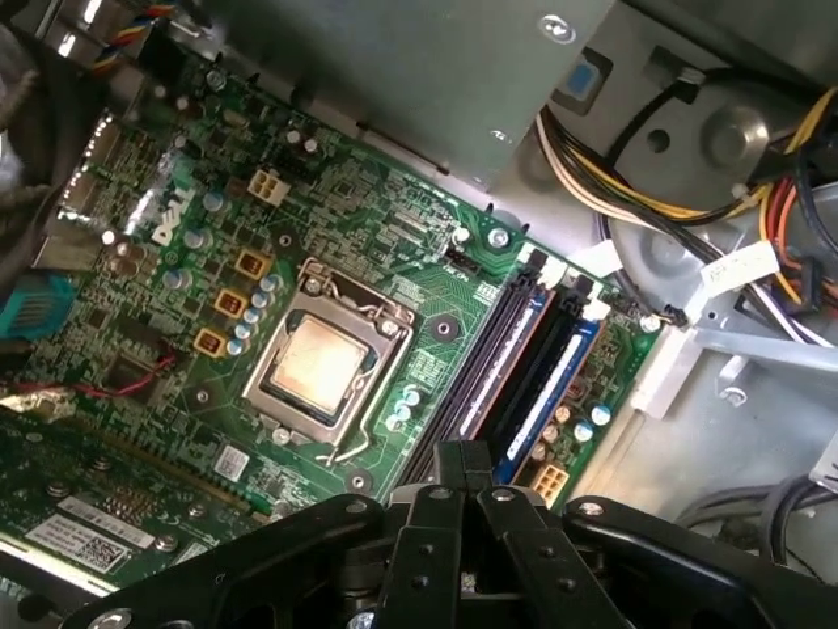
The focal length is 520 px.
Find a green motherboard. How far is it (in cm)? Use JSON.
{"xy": [249, 223], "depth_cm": 21.4}
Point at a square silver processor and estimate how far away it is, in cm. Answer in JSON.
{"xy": [335, 350], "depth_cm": 21.2}
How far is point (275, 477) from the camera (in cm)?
22.1
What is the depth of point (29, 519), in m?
0.16
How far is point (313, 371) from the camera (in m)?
0.21
